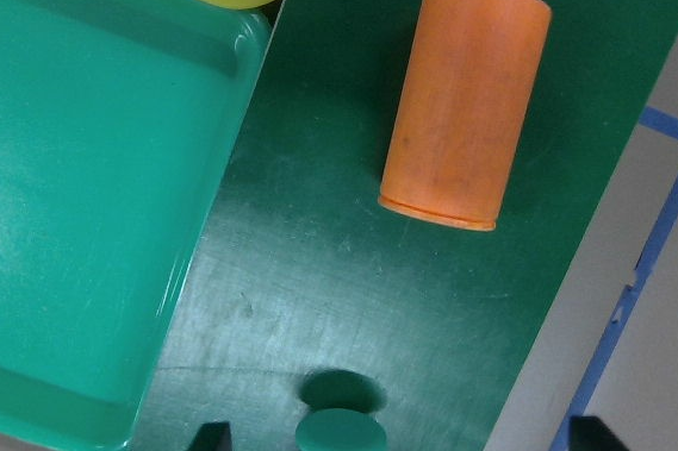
- Which way and how far, horizontally and vertically, to line the fingers up with the green cap seen at (342, 439)? No need to be exact.
- Left by 2 cm, then down by 3 cm
- Would a 3 cm advance of the TCP along its approach vector fall short of the green cap seen at (342, 439)? (yes/no)
- Yes
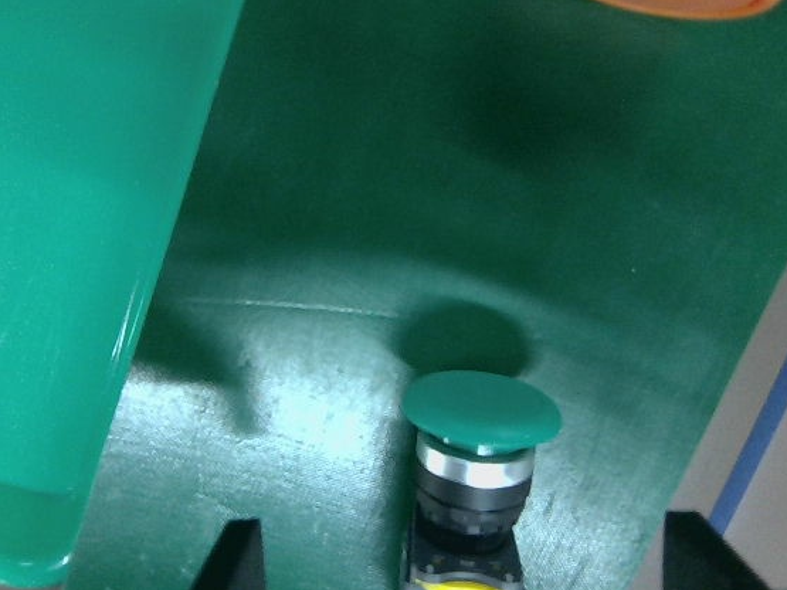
- Which way and how far, horizontally and vertically, to line the fingers up with the green button seen at (481, 413)? No need to be exact.
- Right by 1 cm, then up by 3 cm
- Would a 2 cm advance of the TCP along its approach vector fall short of the conveyor belt seen at (377, 165)? (yes/no)
- No
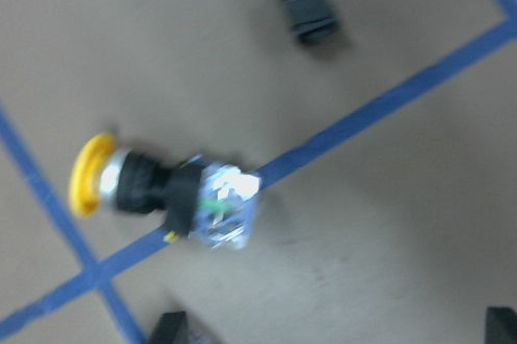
- Which way and how far, horizontally and vertically, to line the fingers up with the yellow button seen at (167, 192)? No need to be exact.
- Left by 7 cm, then up by 3 cm
- Would a 3 cm advance of the TCP along its approach vector fall short of the yellow button seen at (167, 192)? (yes/no)
- Yes
